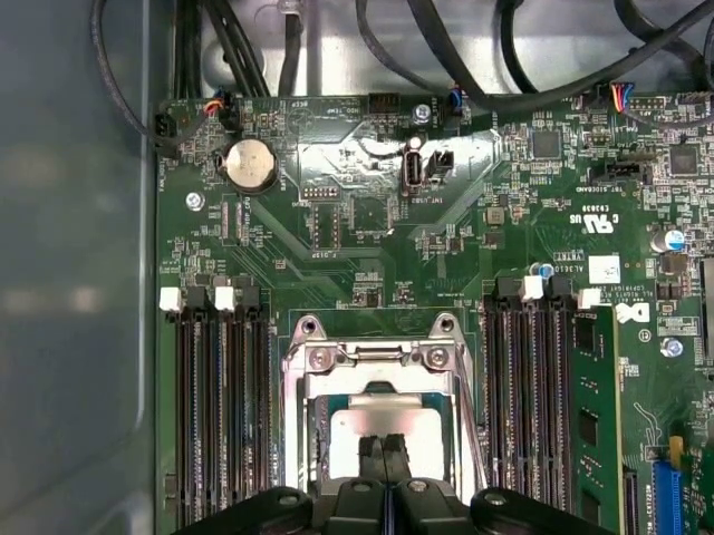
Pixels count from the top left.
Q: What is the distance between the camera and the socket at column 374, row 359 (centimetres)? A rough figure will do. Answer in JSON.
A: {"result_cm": 18}
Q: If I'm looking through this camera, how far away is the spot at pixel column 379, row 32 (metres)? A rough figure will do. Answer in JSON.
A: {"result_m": 0.20}
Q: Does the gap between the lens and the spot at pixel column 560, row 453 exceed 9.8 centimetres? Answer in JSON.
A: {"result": true}
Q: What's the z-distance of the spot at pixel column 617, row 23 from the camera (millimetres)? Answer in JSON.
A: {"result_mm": 203}
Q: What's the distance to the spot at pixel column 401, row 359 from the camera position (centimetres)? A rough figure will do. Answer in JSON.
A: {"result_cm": 18}
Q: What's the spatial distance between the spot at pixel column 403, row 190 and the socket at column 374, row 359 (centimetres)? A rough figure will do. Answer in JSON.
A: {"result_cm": 7}
